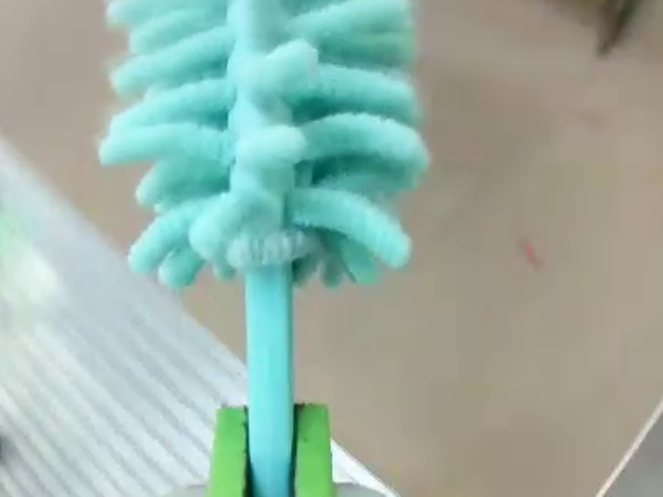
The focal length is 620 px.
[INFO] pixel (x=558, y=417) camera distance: 0.47 m
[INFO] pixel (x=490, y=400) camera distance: 0.49 m
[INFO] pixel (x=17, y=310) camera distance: 0.82 m
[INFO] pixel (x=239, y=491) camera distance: 0.11 m
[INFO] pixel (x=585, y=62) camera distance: 0.53 m
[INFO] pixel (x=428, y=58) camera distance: 0.58 m
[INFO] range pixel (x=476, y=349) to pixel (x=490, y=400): 0.04 m
